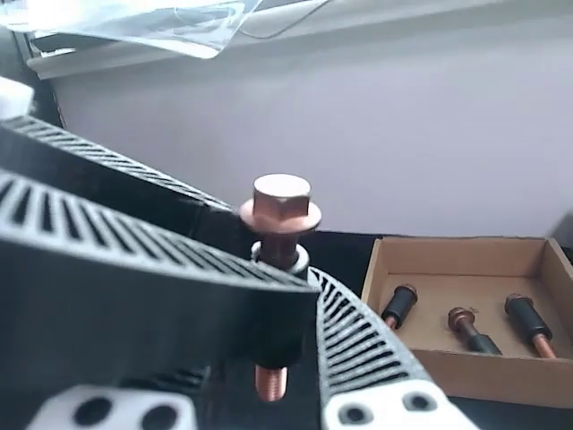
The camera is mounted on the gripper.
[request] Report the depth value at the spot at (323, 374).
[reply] It's 88 millimeters away.
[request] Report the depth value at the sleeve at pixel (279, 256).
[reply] It's 116 millimeters away.
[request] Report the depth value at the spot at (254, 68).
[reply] It's 491 millimeters away.
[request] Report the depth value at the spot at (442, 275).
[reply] It's 393 millimeters away.
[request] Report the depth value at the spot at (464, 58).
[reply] It's 391 millimeters away.
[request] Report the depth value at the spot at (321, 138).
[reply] It's 487 millimeters away.
